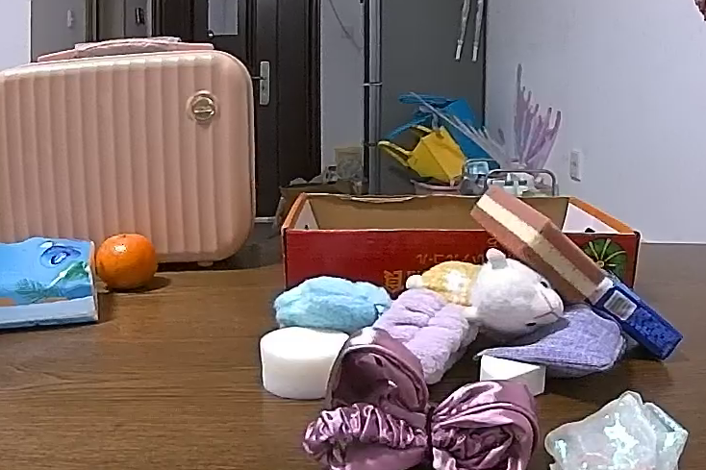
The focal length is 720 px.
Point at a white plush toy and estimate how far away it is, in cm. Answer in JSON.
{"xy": [512, 296], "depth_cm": 46.2}
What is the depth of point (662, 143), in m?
1.591
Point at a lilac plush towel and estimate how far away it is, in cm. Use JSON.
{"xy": [428, 328], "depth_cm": 46.8}
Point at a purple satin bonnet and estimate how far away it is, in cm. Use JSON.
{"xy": [416, 424], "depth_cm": 36.2}
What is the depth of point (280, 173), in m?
5.092
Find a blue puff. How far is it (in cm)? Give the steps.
Location: (327, 304)
Edges: (274, 300), (387, 308)
Size in the image = √((387 - 274)² + (308 - 300)²) = 113 px
Physical size ≈ 7.9 cm
Depth = focal length · physical size / size in the image = 720 · 7.9 / 113 = 50.3 cm
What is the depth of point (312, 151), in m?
5.058
